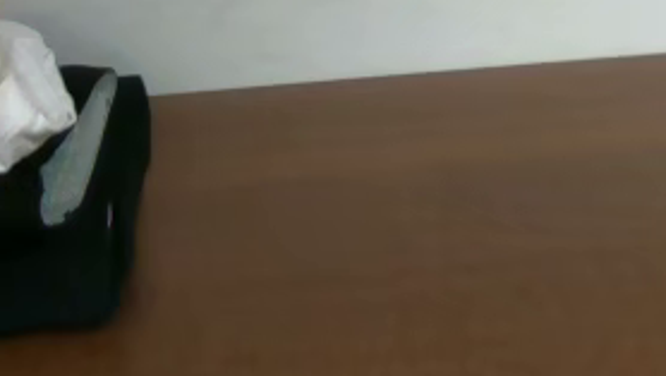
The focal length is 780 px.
**Question:** distance from camera to the spot at (303, 137) (centimeters)? Just the number.
**Answer:** 54.8

**Question:** Check: the spot at (178, 161) nearer than 40 cm to camera?
**Answer:** no

**Question:** Looking at this photo, what's the depth of the spot at (439, 197) (centimeters)? Just the number.
**Answer:** 46.7

**Question:** depth from camera for the spot at (410, 94)
Use centimeters. Just the number.
**Answer:** 59.6

**Question:** Is it more than 100 cm from the camera to the spot at (571, 118)?
**Answer:** no

**Question:** Looking at this photo, is the spot at (614, 195) or the spot at (171, 324) farther from where the picture was taken?
**Answer:** spot at (614, 195)

